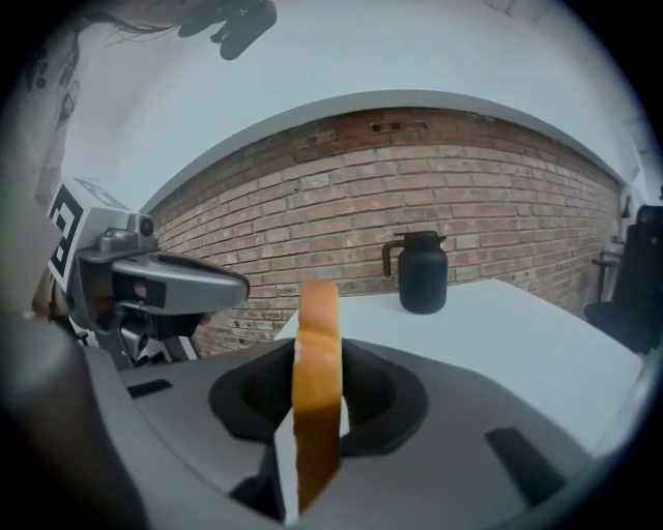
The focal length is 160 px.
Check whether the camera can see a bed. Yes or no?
No
